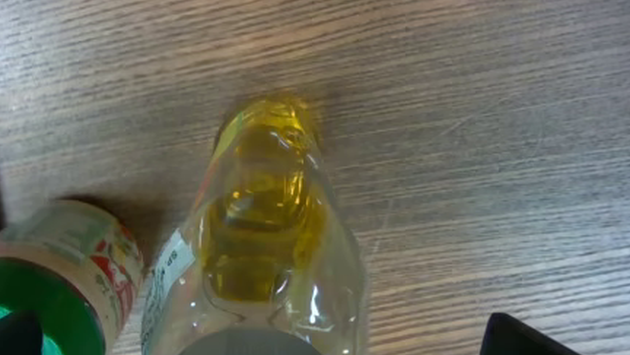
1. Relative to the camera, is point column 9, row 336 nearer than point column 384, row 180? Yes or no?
yes
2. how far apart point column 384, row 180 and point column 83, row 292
I'd say 13.3 centimeters.
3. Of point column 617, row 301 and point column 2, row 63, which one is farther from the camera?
Point column 617, row 301 is further.
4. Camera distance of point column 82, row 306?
The camera is 15.5 centimeters from point column 82, row 306.
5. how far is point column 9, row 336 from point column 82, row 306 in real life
It's about 8.3 centimeters.
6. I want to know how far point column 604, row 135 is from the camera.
It's about 22.0 centimeters away.
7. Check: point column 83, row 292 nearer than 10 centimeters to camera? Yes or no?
no
